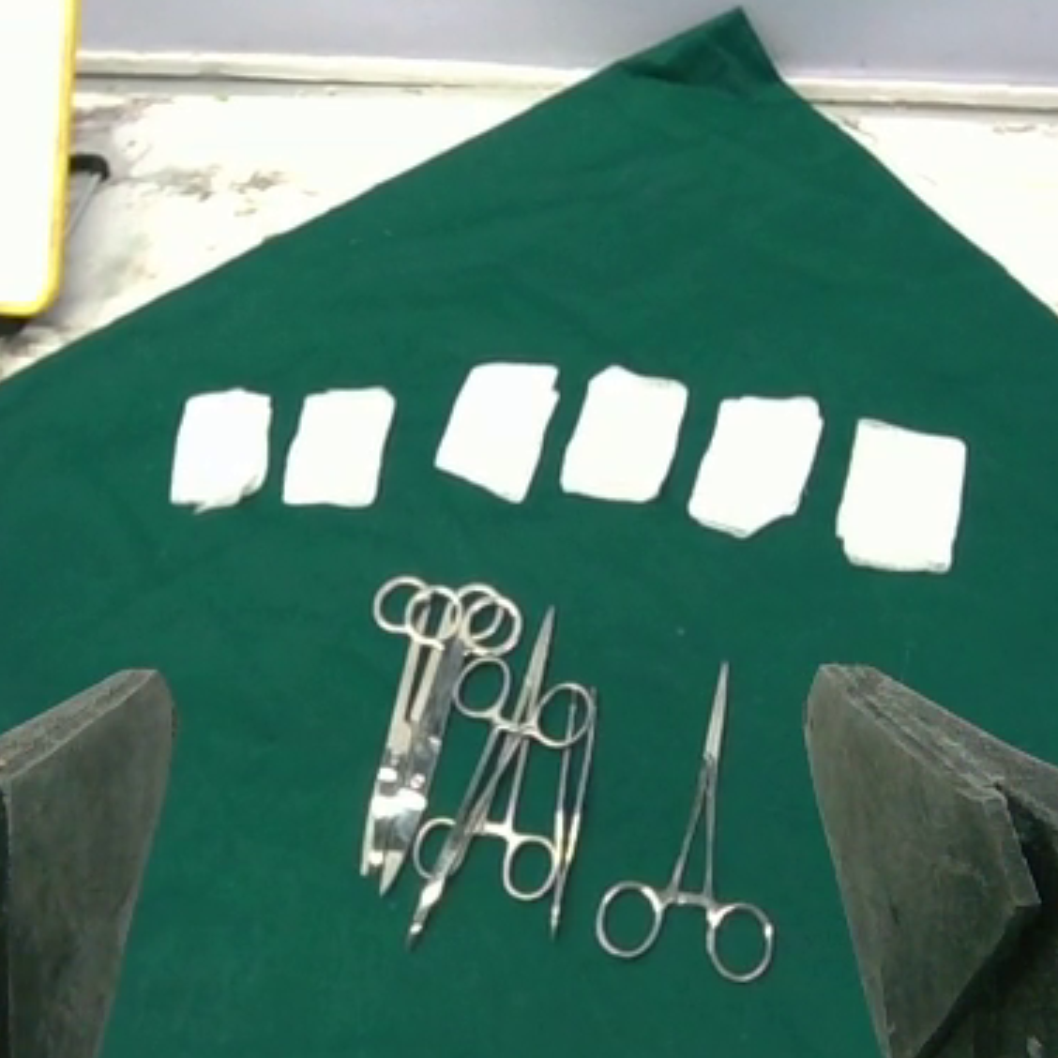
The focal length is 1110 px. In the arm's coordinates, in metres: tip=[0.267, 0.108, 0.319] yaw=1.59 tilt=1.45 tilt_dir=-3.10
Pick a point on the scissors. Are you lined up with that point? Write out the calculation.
Scissors: pixel (673, 893)
Where the gripper would land if lowered straight down: (657, 1038)
Error right in the image ≈ 0.010 m
Error up in the image ≈ 0.051 m
Image right, in the arm's axes = (cos(yaw), sin(yaw)) = (cos(1.59), sin(1.59)) = (-0.019, 1.000)
Image up, in the arm's axes = (-sin(yaw), cos(yaw)) = (-1.000, -0.019)
Move = error right × image right + error up × image up = 0.010 × (-0.019, 1.000) + 0.051 × (-1.000, -0.019) = (-0.051, 0.009) m
Goal = tip + move = (0.267, 0.108) + (-0.051, 0.009) = (0.216, 0.117) m
Distance to move = √((-0.051)² + 0.009²) = 0.052 m
Lined up (within 0.02 m)? 0.052 ≥ 0.02, so no
